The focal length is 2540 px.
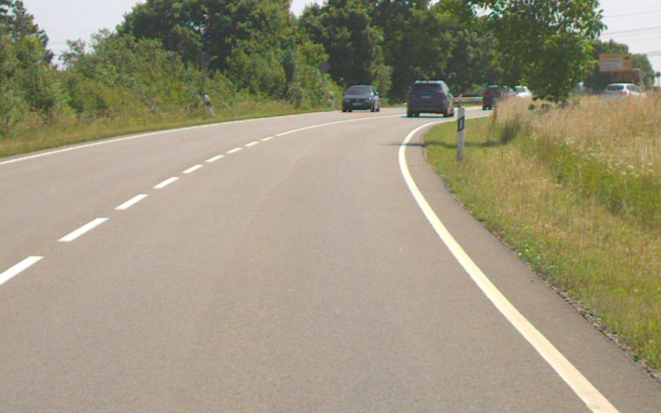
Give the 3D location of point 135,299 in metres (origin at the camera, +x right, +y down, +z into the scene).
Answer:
(-1.32, 0.63, 17.24)

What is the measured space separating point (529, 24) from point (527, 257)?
1565 inches

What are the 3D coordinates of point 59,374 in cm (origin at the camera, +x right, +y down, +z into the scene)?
(-138, 85, 1298)

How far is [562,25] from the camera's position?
61.4 metres

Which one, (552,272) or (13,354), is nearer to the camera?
(13,354)

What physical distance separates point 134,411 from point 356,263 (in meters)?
9.24

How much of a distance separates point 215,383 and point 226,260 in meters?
8.43

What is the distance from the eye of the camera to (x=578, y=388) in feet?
41.1

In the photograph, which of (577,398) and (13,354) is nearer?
(577,398)

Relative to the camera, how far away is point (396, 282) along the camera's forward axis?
18997 millimetres

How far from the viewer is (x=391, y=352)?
1414cm

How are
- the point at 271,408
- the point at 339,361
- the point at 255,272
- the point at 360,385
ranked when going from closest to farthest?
the point at 271,408 < the point at 360,385 < the point at 339,361 < the point at 255,272

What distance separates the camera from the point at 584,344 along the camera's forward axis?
14.7m

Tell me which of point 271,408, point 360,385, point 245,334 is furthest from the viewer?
point 245,334

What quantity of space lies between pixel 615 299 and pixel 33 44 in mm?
47776

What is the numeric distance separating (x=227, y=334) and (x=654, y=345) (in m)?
2.50

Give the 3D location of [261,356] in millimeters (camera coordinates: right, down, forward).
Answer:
(-376, 815, 13899)

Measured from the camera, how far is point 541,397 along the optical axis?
12.2 meters

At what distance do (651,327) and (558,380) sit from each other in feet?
9.40

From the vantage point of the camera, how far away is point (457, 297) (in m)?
17.7

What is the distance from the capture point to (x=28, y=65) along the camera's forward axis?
211ft

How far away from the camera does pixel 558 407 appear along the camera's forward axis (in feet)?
38.9

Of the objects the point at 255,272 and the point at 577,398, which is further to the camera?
the point at 255,272
